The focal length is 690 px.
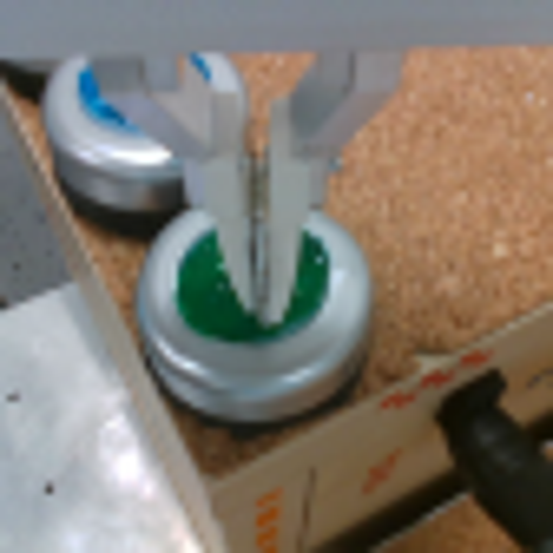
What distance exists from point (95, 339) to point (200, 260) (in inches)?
20.68

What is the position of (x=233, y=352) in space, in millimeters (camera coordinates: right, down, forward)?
(-13, 19, 180)

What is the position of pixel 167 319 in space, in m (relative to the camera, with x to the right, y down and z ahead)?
(-0.031, 0.011, 0.186)

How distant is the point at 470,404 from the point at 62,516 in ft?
1.49

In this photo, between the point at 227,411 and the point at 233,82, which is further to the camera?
the point at 233,82

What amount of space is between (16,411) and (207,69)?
0.51 metres

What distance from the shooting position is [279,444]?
0.20m

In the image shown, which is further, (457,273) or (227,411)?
(457,273)

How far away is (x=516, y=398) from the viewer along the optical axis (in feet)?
1.11

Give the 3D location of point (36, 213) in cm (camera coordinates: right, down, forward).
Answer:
(-45.5, -11.7, 128.4)

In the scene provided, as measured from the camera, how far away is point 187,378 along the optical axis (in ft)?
0.60

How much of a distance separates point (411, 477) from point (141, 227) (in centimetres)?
21.3

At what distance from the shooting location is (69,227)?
255 millimetres

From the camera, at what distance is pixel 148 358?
0.679ft

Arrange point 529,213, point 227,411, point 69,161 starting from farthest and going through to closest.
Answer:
point 529,213 > point 69,161 > point 227,411

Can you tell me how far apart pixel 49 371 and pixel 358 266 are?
0.54m

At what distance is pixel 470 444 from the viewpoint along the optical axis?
0.857 feet

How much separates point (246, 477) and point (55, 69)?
6.34 inches

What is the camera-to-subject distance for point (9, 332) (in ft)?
2.25

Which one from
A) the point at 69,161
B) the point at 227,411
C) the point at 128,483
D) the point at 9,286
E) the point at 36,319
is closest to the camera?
the point at 227,411

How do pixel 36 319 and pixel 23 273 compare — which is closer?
pixel 36 319

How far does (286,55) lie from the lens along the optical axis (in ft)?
0.96

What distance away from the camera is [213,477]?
197 mm
